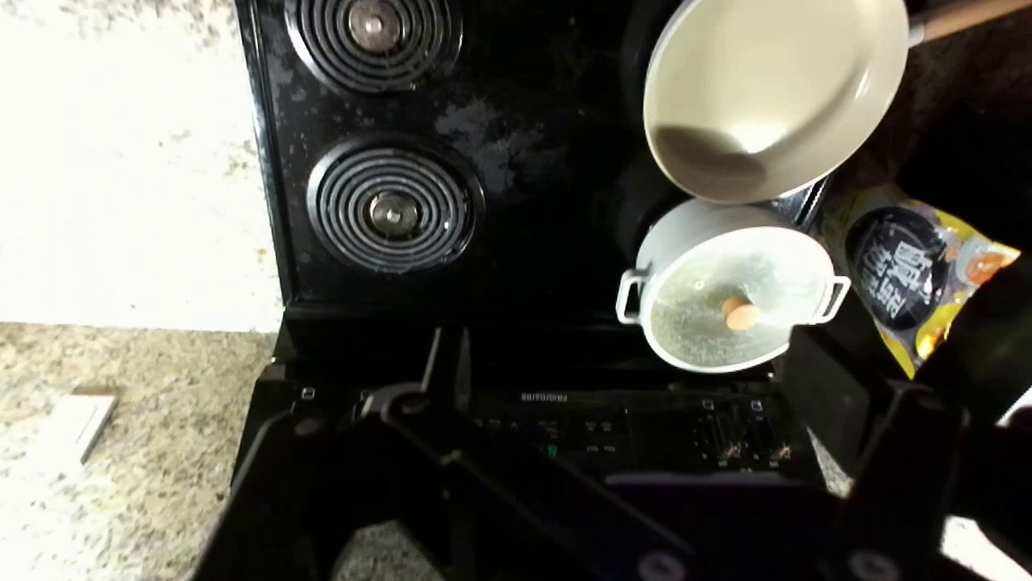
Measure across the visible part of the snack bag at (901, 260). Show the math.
Actual size ≈ 20.7 cm
Edge pixels: (844, 210), (960, 311)
Size in pixels = √((960 - 844)² + (311 - 210)²) = 154 px
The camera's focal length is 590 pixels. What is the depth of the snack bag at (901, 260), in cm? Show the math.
Distance from the camera = focal length · actual size / size in pixels = 590 · 20.7 / 154 = 79.3 cm
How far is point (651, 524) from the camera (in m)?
0.08
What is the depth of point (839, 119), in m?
0.72
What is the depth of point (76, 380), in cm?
85.8
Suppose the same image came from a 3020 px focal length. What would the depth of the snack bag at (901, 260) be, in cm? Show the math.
Distance from the camera = focal length · actual size / size in pixels = 3020 · 20.7 / 154 = 405.9 cm
